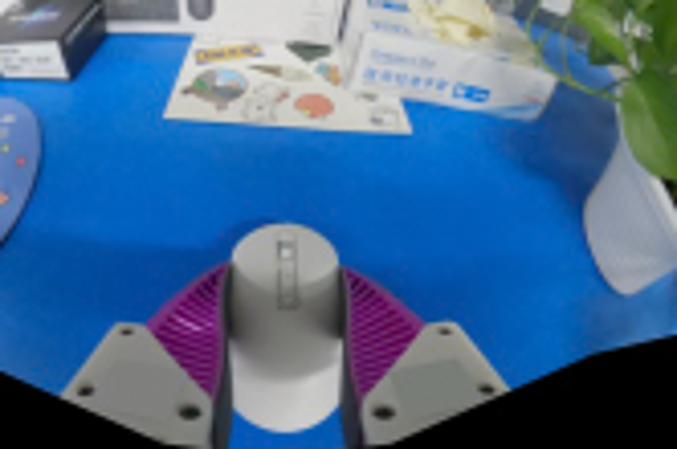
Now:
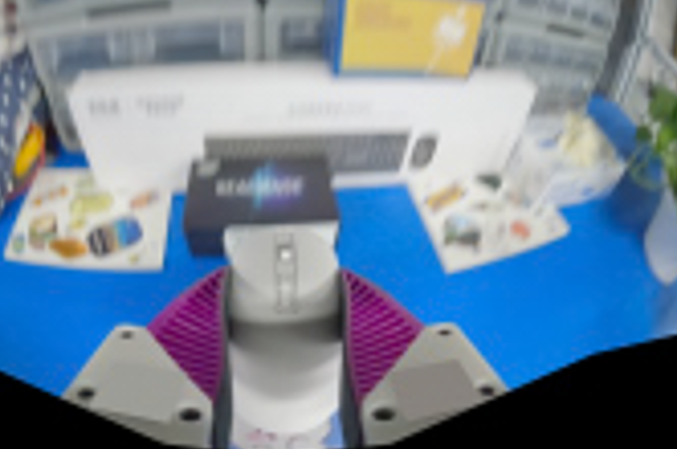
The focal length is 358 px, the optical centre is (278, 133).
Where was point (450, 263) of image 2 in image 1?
[174, 111]
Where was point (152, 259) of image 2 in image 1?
out of view
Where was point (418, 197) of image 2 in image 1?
[192, 48]
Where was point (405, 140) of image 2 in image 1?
out of view
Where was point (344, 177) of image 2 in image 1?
[121, 21]
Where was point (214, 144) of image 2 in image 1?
out of view
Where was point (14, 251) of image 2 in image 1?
out of view
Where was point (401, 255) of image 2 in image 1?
[128, 92]
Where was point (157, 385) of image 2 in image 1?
on the gripper
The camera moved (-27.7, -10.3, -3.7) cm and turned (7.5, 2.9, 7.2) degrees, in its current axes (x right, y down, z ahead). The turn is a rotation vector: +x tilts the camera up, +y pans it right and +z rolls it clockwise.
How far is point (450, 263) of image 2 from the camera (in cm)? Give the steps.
Match in image 1: (174, 111)
Lens distortion: too large to triangulate
Depth ≈ 32.0 cm
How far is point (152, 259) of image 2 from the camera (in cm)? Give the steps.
Match in image 1: out of view, so can't triangulate
Depth ≈ 32.8 cm
